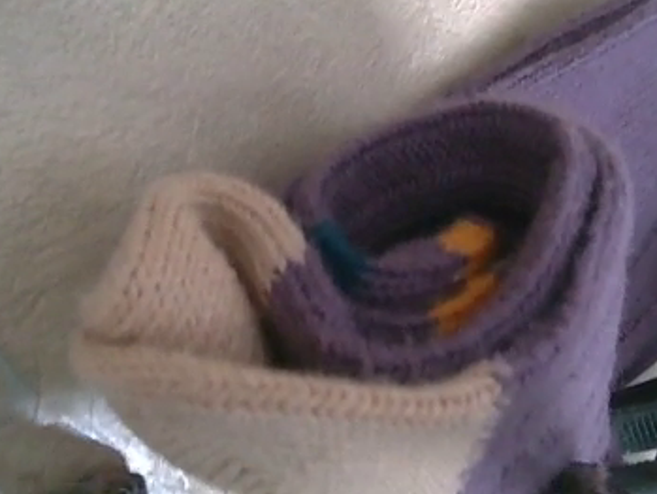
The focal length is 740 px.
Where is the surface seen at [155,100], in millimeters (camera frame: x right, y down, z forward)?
(-20, -17, 87)

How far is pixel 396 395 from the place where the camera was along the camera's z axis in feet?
0.247

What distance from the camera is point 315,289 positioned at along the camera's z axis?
0.264 feet

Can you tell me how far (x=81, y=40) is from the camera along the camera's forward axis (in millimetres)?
79

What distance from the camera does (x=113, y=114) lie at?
84 mm

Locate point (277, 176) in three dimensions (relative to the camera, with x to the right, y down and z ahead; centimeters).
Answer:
(-0.7, -1.0, 10.0)

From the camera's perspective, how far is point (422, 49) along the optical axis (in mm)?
113

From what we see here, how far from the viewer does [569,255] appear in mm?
86

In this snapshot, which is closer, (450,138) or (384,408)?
(384,408)

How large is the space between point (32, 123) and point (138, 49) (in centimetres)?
1.5

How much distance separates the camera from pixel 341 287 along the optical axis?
0.290ft

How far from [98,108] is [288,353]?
3.4 cm

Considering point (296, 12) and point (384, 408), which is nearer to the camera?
point (384, 408)

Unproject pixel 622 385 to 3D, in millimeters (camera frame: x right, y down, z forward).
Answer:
(62, 29, 152)

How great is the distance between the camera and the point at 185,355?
7.2cm

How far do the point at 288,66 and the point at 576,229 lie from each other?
43 millimetres

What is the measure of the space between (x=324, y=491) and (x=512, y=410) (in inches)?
0.86

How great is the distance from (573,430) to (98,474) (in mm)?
59

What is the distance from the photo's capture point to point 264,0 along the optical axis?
0.306 ft

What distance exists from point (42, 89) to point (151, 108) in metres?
0.013
